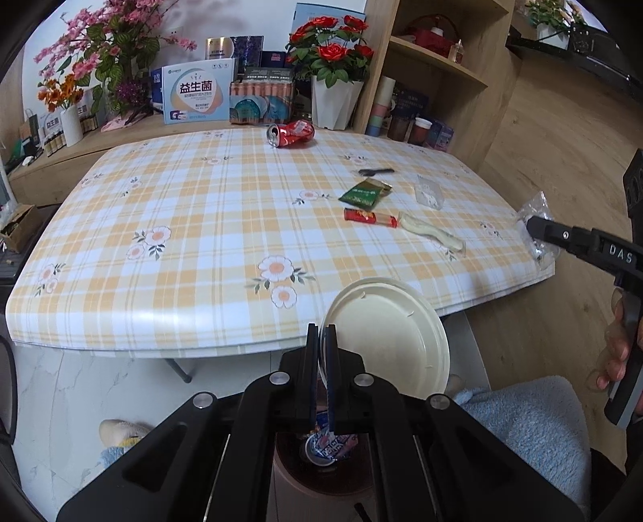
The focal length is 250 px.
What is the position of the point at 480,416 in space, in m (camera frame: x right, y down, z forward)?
(0.311, 0.288, 0.336)

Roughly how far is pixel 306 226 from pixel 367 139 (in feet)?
1.584

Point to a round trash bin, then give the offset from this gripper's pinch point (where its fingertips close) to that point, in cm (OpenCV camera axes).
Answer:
(321, 470), offset (0.5, 46.3, 32.3)

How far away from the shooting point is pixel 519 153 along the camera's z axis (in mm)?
602

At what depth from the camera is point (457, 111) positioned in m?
0.754

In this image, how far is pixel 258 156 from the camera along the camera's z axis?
46.6cm

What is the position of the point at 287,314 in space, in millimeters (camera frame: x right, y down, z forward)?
(-33, 48, 249)

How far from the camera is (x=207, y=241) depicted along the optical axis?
28.7cm

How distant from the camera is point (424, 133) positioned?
76.3cm

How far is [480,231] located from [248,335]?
473mm

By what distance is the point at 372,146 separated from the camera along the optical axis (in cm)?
62.3

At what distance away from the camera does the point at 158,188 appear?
0.350 m

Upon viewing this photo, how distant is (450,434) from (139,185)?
1.690 feet

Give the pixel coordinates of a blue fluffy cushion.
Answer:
[530, 433]

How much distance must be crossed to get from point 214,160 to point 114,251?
0.900 ft

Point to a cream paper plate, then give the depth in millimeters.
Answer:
(390, 337), 147 millimeters

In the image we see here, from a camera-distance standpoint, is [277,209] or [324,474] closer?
[277,209]

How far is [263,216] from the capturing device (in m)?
0.336

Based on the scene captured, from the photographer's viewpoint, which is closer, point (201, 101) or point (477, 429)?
point (477, 429)
